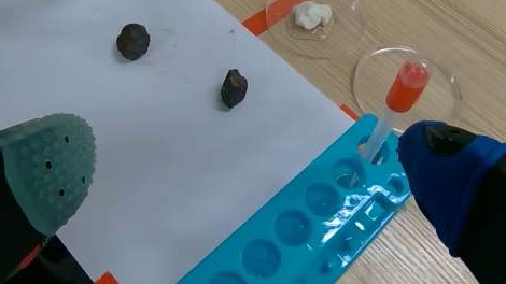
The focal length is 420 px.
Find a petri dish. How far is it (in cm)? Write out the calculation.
Pixel: (327, 41)
Edge pixels: (266, 16), (366, 24)
Size in the image = √((366 - 266)² + (24 - 16)²) = 100 px
Physical size ≈ 9.2 cm
Distance from the camera = focal length × physical size / size in the image = 420 × 9.2 / 100 = 38.6 cm
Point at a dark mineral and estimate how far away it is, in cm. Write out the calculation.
Pixel: (134, 38)
Edge pixels: (121, 53), (145, 29)
Size in the image = √((145 - 121)² + (53 - 29)²) = 34 px
Physical size ≈ 2.7 cm
Distance from the camera = focal length × physical size / size in the image = 420 × 2.7 / 34 = 33.4 cm
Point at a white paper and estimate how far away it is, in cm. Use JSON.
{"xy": [188, 167], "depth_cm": 29.7}
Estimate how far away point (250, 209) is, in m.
0.287
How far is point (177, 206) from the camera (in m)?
0.282
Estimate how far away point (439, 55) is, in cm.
38.0
